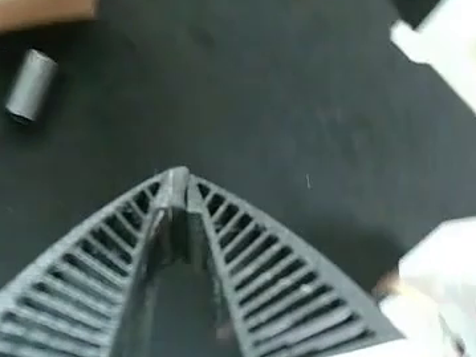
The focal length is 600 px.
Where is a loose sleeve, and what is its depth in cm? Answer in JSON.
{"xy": [32, 84], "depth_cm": 31.6}
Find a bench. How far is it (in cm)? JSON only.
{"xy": [224, 63], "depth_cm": 34.8}
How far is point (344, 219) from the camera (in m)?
0.335
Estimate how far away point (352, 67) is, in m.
0.367
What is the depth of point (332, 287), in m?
0.092
